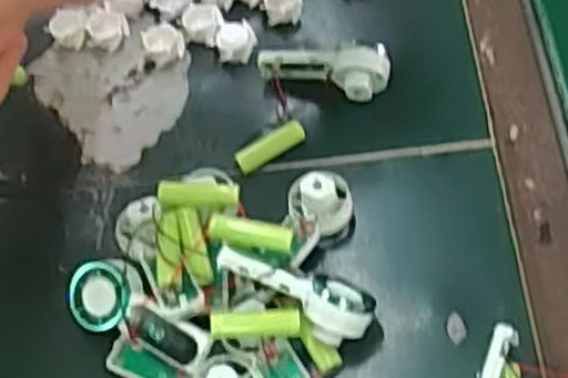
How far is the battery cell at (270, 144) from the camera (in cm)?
56.2
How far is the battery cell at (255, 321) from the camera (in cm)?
46.1
